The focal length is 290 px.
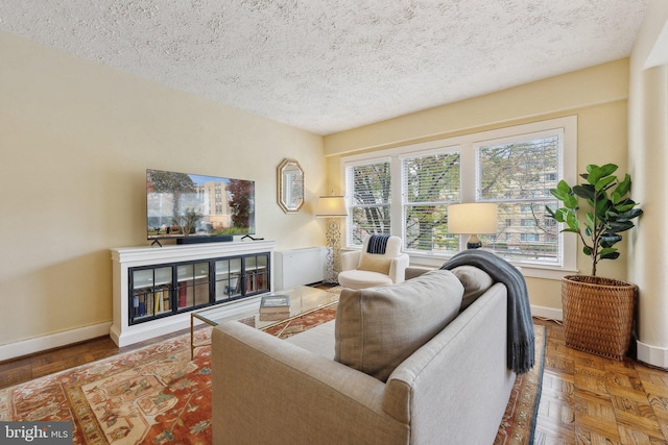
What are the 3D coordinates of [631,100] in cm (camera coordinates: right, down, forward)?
(258, -106, 253)

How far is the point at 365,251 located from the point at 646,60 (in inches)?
115

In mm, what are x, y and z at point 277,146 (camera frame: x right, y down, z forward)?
(-829, -1111, 4258)

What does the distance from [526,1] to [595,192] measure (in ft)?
5.42

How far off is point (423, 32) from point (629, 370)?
2.90 meters

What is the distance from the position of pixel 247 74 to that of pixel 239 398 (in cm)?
284

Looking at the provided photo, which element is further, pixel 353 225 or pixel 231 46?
pixel 353 225

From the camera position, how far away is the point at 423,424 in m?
0.68

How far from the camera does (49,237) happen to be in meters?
2.46

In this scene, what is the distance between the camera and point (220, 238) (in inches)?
132

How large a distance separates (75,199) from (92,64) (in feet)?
4.08

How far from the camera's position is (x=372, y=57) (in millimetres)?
2598

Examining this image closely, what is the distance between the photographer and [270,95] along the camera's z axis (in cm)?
337

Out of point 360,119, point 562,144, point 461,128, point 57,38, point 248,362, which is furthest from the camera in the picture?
point 360,119

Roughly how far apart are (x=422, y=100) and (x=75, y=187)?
367cm

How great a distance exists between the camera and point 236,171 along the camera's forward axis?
377 centimetres

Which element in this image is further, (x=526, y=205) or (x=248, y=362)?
(x=526, y=205)

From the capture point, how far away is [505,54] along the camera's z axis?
2.56 meters

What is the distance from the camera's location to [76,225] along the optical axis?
2.59 metres

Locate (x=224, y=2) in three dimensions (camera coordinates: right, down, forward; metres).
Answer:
(-0.73, -1.47, 1.94)

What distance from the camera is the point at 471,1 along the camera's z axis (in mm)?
1939

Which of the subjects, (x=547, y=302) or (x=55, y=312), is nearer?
(x=55, y=312)

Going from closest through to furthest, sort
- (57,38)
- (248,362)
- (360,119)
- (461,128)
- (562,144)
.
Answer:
(248,362) < (57,38) < (562,144) < (461,128) < (360,119)
